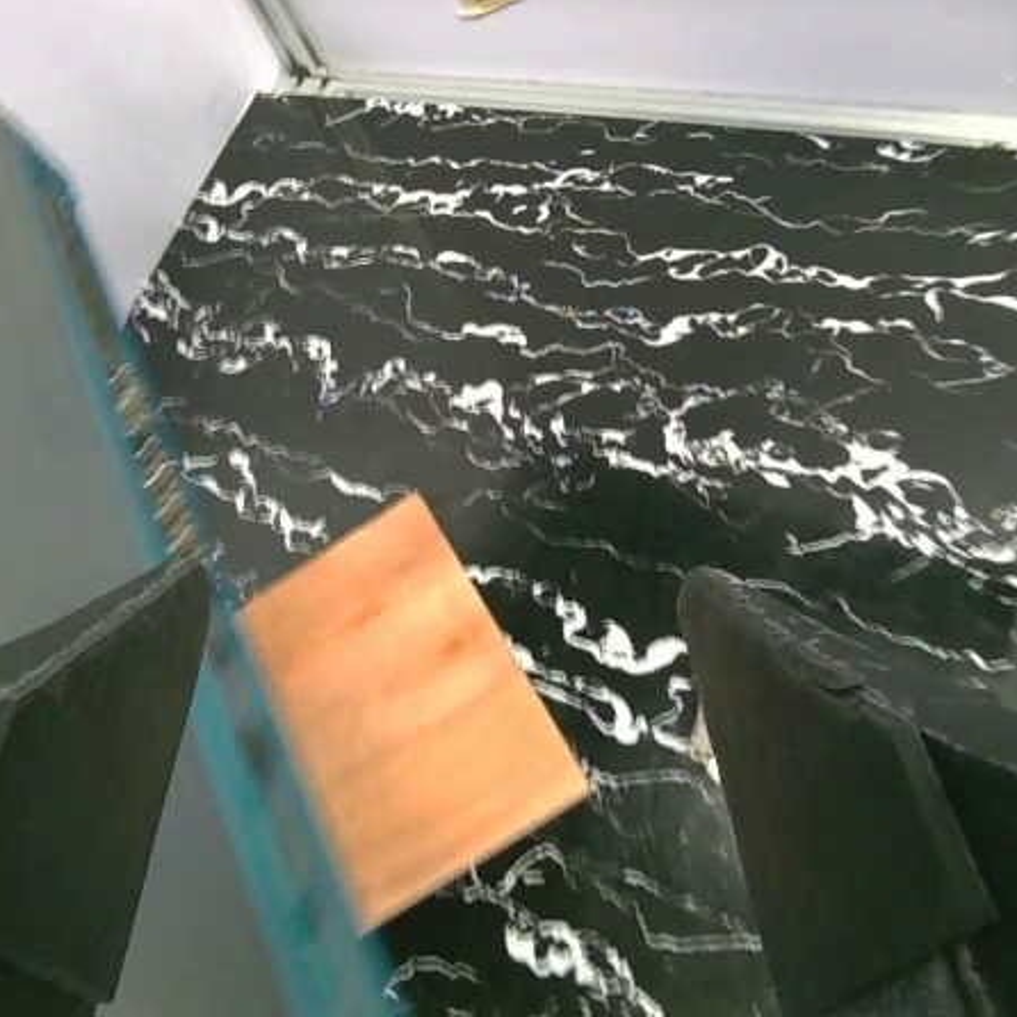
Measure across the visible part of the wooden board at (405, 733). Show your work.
Actual size ~ 22.2 cm
Opposite edges: (307, 563), (479, 859)
Size in the image = sqrt((479 - 307)**2 + (859 - 563)**2) = 342 px
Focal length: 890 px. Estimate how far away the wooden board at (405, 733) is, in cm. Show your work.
Depth = focal length * actual size / size in the image = 890 * 22.2 / 342 = 57.8 cm
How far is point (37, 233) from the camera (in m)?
0.364
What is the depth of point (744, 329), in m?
0.589
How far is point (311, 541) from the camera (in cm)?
62.9
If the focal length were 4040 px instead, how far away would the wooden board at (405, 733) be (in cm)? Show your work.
Depth = focal length * actual size / size in the image = 4040 * 22.2 / 342 = 262.2 cm
